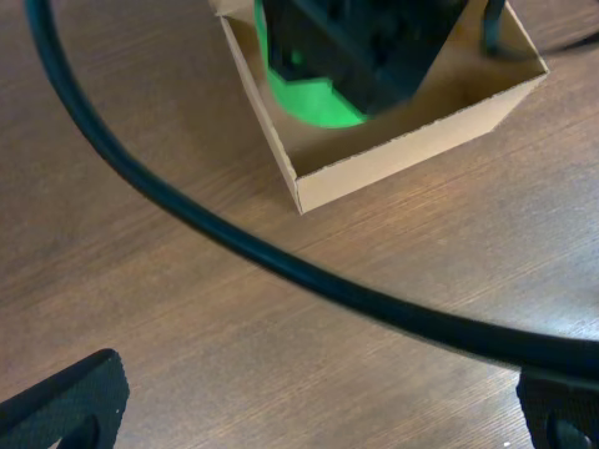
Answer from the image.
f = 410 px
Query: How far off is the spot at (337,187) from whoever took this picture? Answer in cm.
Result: 32
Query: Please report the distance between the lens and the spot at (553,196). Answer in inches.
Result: 14
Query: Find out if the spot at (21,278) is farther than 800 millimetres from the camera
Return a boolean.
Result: false
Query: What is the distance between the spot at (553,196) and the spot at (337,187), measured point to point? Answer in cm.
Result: 20
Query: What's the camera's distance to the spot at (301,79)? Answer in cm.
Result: 20
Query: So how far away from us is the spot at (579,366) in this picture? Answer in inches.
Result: 3
